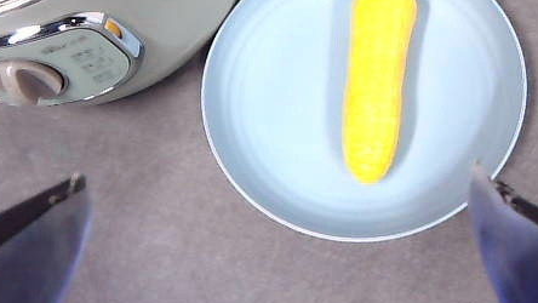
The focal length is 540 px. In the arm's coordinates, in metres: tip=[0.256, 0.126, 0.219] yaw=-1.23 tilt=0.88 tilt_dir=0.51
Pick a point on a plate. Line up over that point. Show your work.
Plate: pixel (274, 99)
Going straight down, the gripper lands at: (348, 297)
Offset right in the image ≈ -0.044 m
Offset up in the image ≈ 0.125 m
Image right, in the arm's axes = (cos(yaw), sin(yaw)) = (cos(-1.23), sin(-1.23)) = (0.334, -0.942)
Image up, in the arm's axes = (-sin(yaw), cos(yaw)) = (0.942, 0.334)
Move = offset right * image right + offset up * image up = -0.044 * (0.334, -0.942) + 0.125 * (0.942, 0.334) = (0.103, 0.083) m
New position = tip + move = (0.256, 0.126) + (0.103, 0.083) = (0.359, 0.209) m
Length of the move = sqrt(0.103^2 + 0.083^2) = 0.132 m
Lined up before the move (within 0.02 m)? 0.132 >= 0.02, so no
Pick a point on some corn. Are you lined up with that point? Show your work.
Corn: pixel (379, 78)
Going straight down, the gripper lands at: (348, 297)
Offset right in the image ≈ 0.027 m
Offset up in the image ≈ 0.116 m
Image right, in the arm's axes = (cos(yaw), sin(yaw)) = (cos(-1.23), sin(-1.23)) = (0.334, -0.942)
Image up, in the arm's axes = (-sin(yaw), cos(yaw)) = (0.942, 0.334)
Move = offset right * image right + offset up * image up = 0.027 * (0.334, -0.942) + 0.116 * (0.942, 0.334) = (0.118, 0.013) m
New position = tip + move = (0.256, 0.126) + (0.118, 0.013) = (0.374, 0.139) m
Length of the move = sqrt(0.118^2 + 0.013^2) = 0.119 m
Lined up (within 0.02 m)? 0.119 >= 0.02, so no
